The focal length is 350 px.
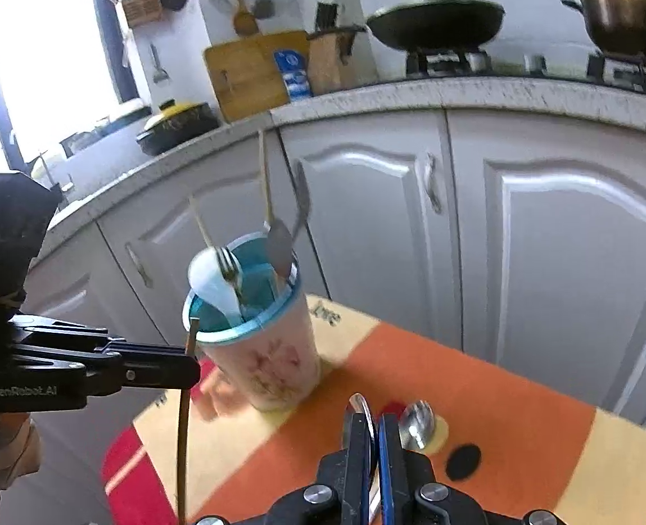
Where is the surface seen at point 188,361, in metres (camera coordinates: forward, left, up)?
(0.171, 0.073, -0.050)

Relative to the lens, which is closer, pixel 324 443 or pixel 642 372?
pixel 324 443

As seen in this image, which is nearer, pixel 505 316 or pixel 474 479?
pixel 474 479

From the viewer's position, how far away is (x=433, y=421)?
0.884 ft

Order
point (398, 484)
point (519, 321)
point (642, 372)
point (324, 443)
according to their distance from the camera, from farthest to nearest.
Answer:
point (519, 321) > point (642, 372) > point (324, 443) > point (398, 484)

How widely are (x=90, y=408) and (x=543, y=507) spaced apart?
2.787 feet

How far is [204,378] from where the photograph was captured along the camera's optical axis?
16.21 inches

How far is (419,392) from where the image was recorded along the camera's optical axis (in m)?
0.304

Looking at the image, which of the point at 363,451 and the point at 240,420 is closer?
the point at 363,451

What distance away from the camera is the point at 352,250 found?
0.853 metres

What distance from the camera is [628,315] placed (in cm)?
37.6

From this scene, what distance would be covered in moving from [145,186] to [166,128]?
38.1 cm

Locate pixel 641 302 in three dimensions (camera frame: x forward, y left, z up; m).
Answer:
(0.351, -0.465, -0.029)

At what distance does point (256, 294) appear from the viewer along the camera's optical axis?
1.205 feet

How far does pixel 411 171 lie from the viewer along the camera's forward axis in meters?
0.598

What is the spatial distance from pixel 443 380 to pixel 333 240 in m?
0.617

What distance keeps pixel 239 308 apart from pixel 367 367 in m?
0.149

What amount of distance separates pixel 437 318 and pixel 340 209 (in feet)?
1.097

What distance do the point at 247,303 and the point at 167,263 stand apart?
44.3cm

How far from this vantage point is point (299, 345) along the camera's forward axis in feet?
1.019

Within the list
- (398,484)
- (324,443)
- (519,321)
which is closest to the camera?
(398,484)

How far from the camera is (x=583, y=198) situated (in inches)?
14.83

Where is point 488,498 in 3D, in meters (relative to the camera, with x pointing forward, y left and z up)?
(0.193, -0.123, -0.173)
